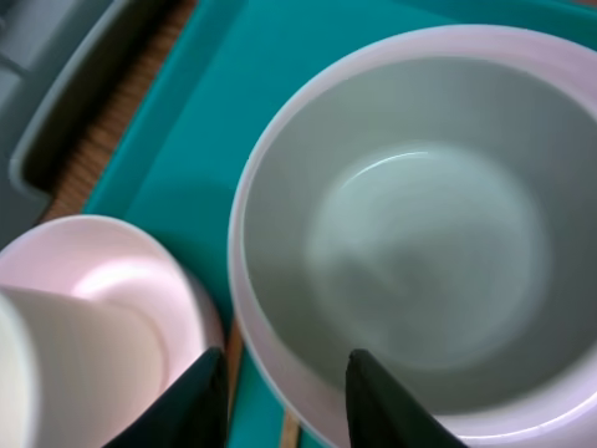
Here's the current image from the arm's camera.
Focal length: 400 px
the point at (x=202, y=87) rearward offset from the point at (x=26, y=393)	11.2 centimetres
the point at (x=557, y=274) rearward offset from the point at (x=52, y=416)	5.0 centimetres
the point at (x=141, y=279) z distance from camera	18.8 centimetres
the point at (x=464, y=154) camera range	17.9 centimetres
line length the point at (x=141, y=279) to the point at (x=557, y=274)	17.9 centimetres
